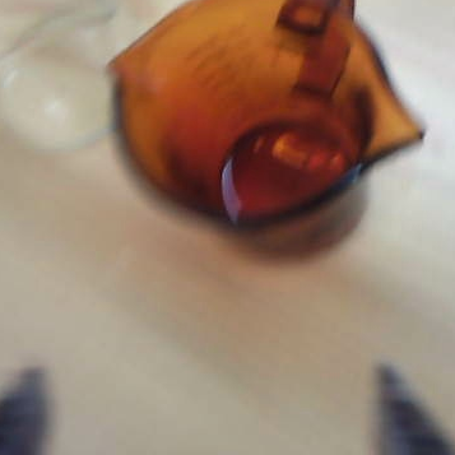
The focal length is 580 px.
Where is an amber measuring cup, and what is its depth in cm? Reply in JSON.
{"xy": [265, 73], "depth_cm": 14.3}
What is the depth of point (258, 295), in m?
0.166
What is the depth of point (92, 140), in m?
0.193
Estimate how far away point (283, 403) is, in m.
0.155
